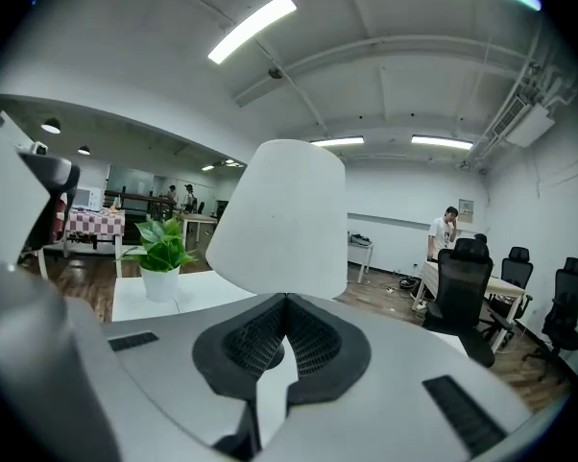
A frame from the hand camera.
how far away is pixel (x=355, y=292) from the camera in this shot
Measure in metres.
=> Approximately 2.253 m.
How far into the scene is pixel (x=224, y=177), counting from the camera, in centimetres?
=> Approximately 591.1 cm.
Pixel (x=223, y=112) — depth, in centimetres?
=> Approximately 239.7 cm.
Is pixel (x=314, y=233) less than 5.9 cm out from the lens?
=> No.
